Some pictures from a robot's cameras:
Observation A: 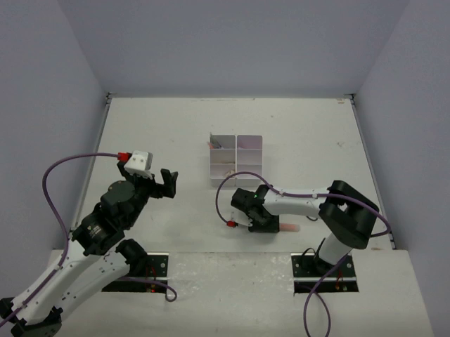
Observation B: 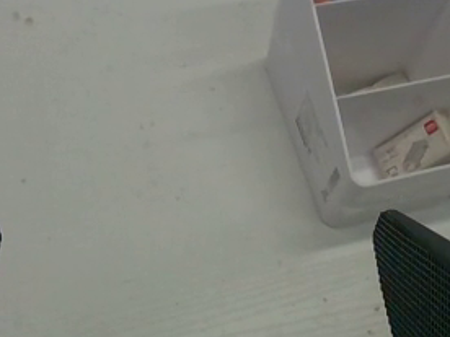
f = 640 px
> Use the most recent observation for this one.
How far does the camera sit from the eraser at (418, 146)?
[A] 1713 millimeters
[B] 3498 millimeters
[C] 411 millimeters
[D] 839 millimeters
C
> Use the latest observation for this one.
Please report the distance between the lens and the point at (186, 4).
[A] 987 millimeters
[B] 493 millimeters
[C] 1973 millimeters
B
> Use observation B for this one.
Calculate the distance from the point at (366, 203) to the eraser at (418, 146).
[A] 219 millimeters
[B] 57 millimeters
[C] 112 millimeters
B
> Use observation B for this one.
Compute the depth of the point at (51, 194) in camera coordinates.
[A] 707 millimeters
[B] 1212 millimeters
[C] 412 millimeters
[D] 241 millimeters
C
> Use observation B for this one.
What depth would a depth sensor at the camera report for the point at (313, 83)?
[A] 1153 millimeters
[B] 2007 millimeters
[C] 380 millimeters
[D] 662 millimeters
C
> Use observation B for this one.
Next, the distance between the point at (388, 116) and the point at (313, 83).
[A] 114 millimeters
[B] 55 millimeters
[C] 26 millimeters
B
